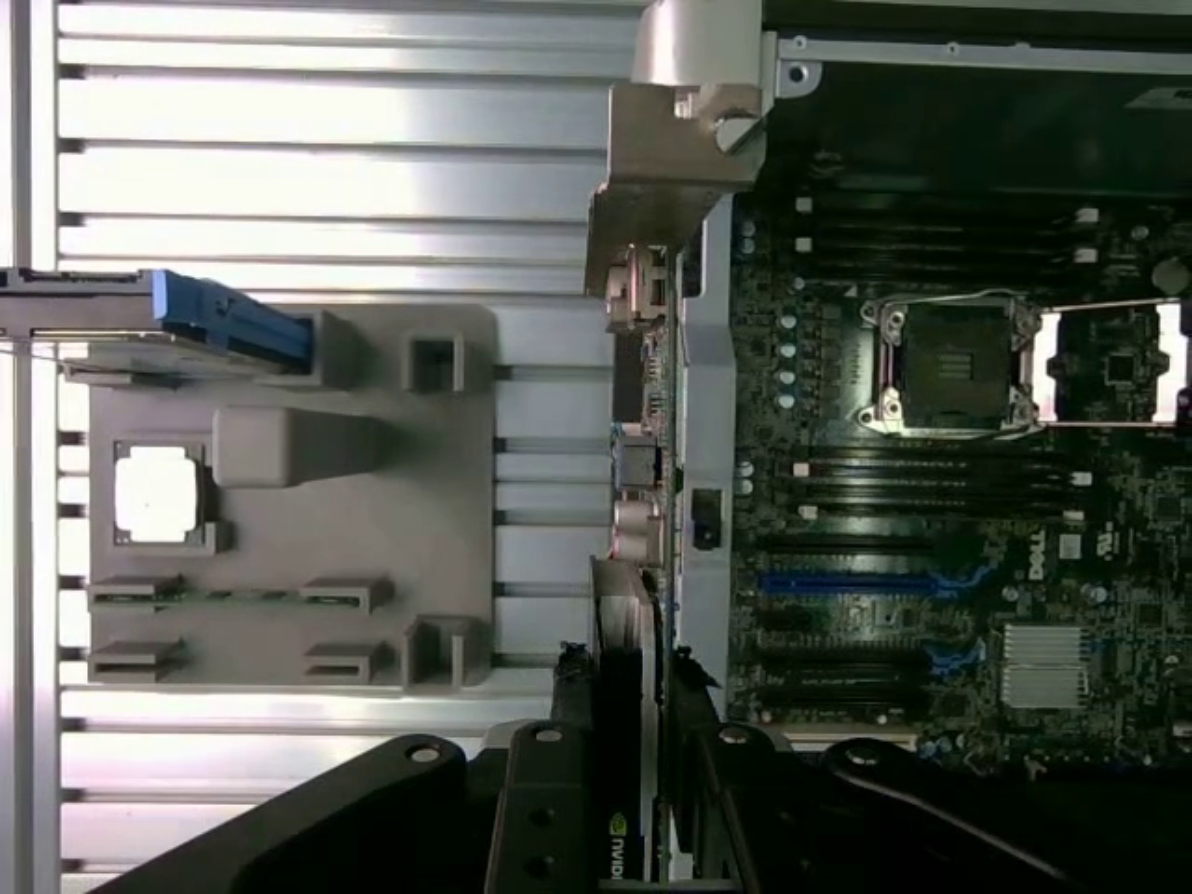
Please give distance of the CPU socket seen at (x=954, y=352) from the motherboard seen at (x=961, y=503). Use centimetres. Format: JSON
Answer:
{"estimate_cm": 8.1}
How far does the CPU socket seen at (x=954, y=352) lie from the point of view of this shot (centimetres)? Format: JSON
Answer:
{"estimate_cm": 38.7}
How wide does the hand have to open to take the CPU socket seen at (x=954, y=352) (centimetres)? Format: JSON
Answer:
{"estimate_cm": 8.2}
